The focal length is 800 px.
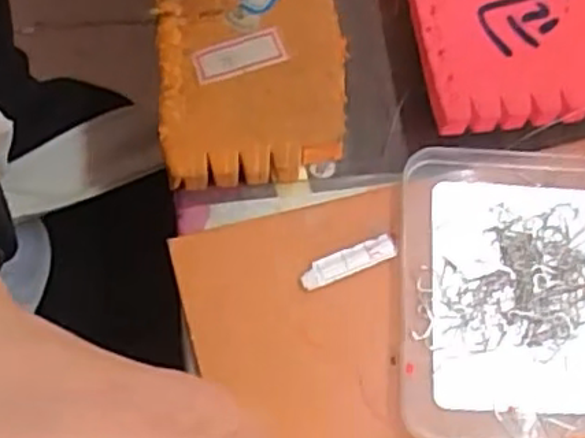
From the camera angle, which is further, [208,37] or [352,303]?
[208,37]

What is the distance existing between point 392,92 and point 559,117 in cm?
6.5

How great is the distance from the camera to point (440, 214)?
296 mm

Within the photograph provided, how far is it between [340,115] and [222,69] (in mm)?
48

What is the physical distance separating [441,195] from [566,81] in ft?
0.20

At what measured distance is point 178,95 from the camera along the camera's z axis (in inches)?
11.98

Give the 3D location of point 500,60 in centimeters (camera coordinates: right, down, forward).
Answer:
(7.7, -5.8, 29.5)

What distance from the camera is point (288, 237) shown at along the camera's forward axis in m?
0.29

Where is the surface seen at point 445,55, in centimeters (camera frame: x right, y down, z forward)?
(5.7, -6.0, 29.6)

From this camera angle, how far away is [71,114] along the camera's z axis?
0.43m

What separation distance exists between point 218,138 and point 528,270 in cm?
12.2

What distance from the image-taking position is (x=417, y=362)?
10.87 inches

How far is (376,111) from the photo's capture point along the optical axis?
0.32 metres

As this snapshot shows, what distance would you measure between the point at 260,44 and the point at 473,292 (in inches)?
4.84

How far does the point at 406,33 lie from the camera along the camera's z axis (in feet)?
1.03

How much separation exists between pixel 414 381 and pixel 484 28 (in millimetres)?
134

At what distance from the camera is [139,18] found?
1.09 m

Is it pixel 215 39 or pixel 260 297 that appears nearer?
pixel 260 297

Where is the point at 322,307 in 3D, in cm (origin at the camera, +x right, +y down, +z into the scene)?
(1.1, 3.1, 28.3)

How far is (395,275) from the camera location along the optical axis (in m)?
0.29
